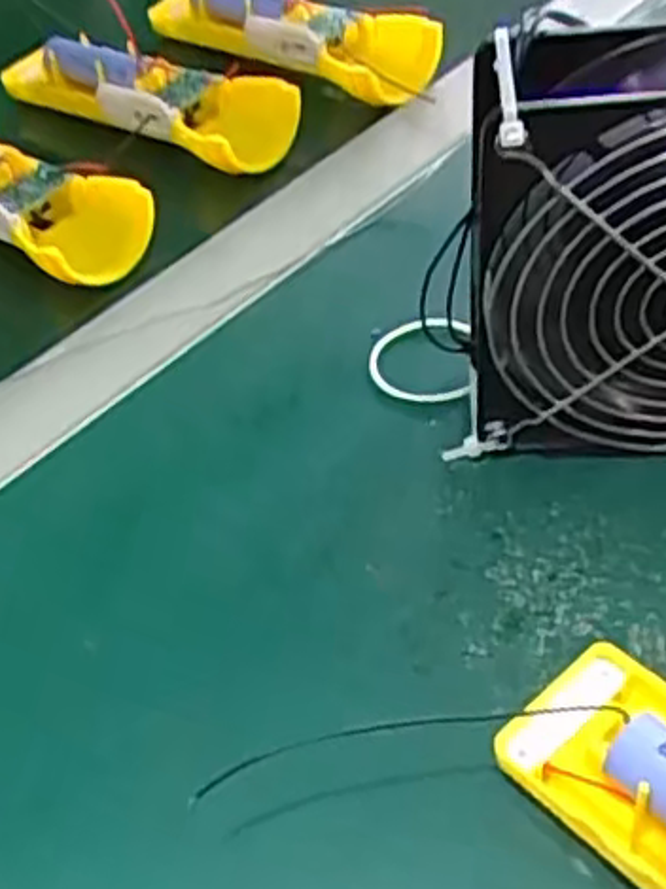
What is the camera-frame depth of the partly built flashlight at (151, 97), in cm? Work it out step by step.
Opposite edges: (0, 71), (297, 133)
Real size parallel to the image plane ~ 14.3 cm
Size in the image = sqrt((297 - 0)**2 + (133 - 71)**2) = 303 px
Focal length ~ 1070 px
Distance = focal length * real size / size in the image = 1070 * 14.3 / 303 = 50.5 cm
